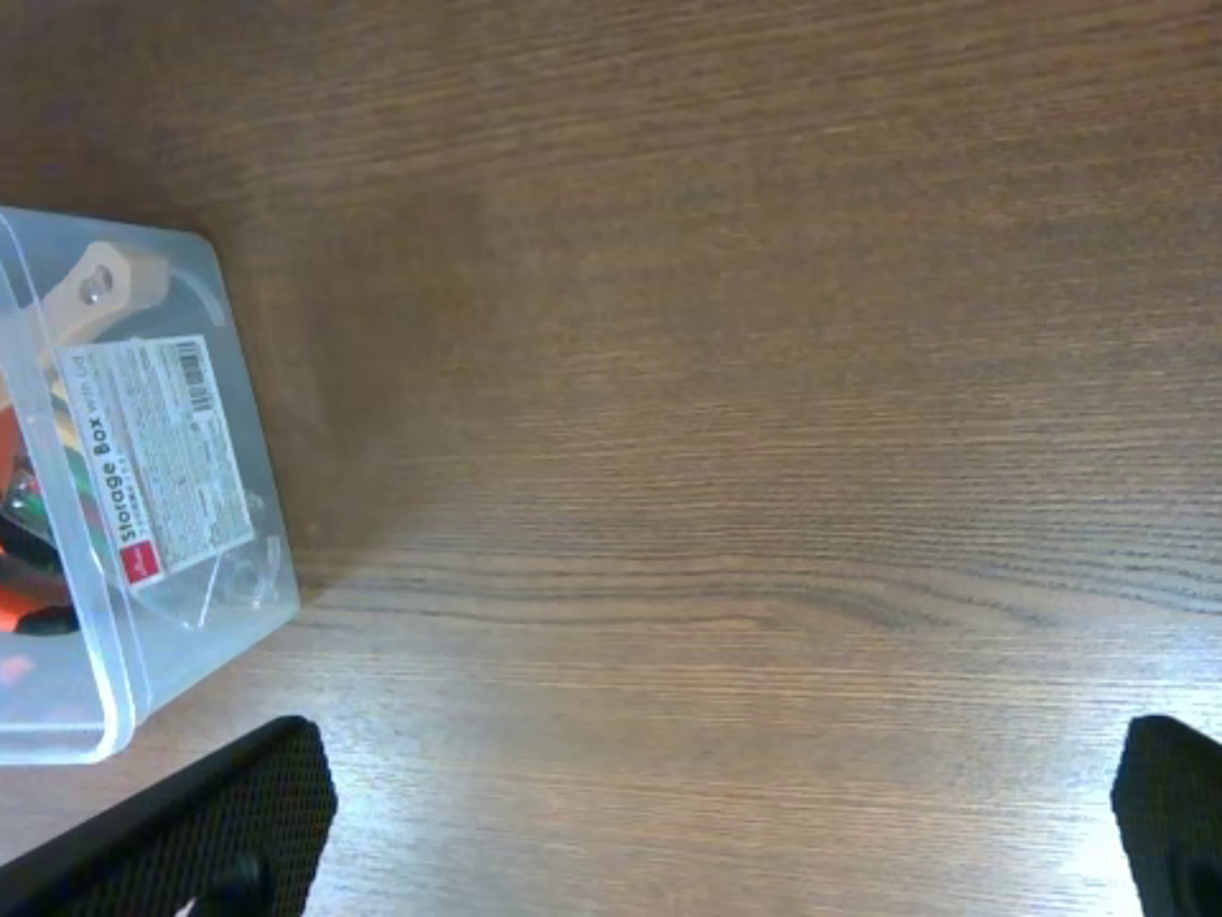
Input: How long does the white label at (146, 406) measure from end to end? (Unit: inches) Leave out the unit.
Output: 3.1
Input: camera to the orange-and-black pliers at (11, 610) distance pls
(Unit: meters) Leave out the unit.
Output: 0.373
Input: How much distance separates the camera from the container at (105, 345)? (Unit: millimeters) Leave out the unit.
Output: 267
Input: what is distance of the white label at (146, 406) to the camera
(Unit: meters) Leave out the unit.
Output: 0.279
